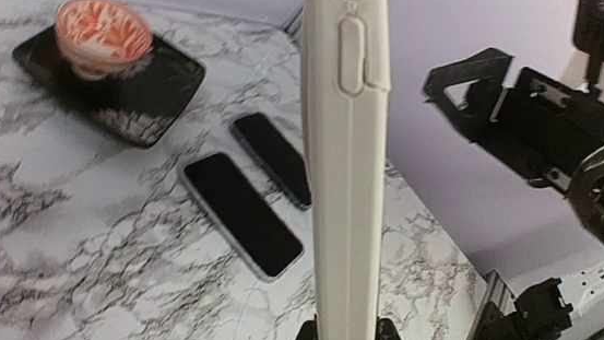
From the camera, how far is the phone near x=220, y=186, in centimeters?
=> 37.1 centimeters
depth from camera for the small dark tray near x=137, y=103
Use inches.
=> 14.4 inches
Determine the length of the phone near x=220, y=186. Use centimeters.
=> 14.8 centimeters
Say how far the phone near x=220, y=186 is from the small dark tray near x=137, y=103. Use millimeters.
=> 135 millimeters
